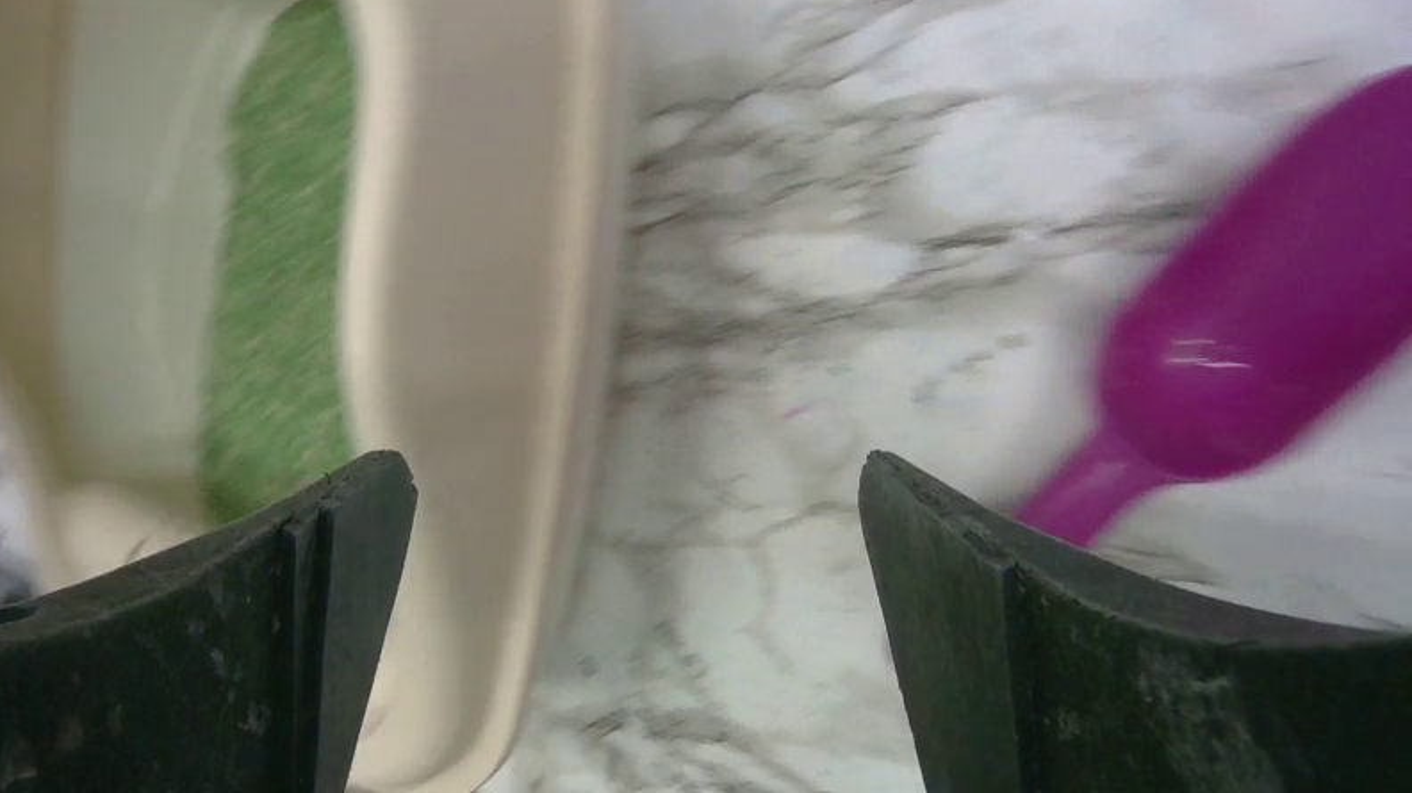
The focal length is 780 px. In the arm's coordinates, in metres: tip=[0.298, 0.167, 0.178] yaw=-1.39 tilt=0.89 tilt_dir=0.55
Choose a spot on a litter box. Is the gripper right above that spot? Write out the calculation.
Litter box: pixel (426, 307)
Going straight down, the gripper lands at: (825, 392)
Offset right in the picture ≈ -0.085 m
Offset up in the picture ≈ 0.033 m
Picture right, in the arm's axes = (cos(yaw), sin(yaw)) = (cos(-1.39), sin(-1.39)) = (0.180, -0.984)
Picture up, in the arm's axes = (-sin(yaw), cos(yaw)) = (0.984, 0.180)
Move = offset right × picture right + offset up × picture up = -0.085 × (0.180, -0.984) + 0.033 × (0.984, 0.180) = (0.017, 0.090) m
Goal = tip + move = (0.298, 0.167) + (0.017, 0.090) = (0.315, 0.257) m
Distance to move = √(0.017² + 0.090²) = 0.092 m
Lined up (within 0.02 m)? 0.092 ≥ 0.02, so no
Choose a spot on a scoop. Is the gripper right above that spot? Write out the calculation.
Scoop: pixel (1268, 319)
Going straight down, the gripper lands at: (825, 392)
Offset right in the picture ≈ 0.130 m
Offset up in the picture ≈ 0.027 m
Picture right, in the arm's axes = (cos(yaw), sin(yaw)) = (cos(-1.39), sin(-1.39)) = (0.180, -0.984)
Picture up, in the arm's axes = (-sin(yaw), cos(yaw)) = (0.984, 0.180)
Move = offset right × picture right + offset up × picture up = 0.130 × (0.180, -0.984) + 0.027 × (0.984, 0.180) = (0.050, -0.123) m
Goal = tip + move = (0.298, 0.167) + (0.050, -0.123) = (0.348, 0.044) m
Distance to move = √(0.050² + (-0.123)²) = 0.133 m
Lined up (within 0.02 m)? 0.133 ≥ 0.02, so no
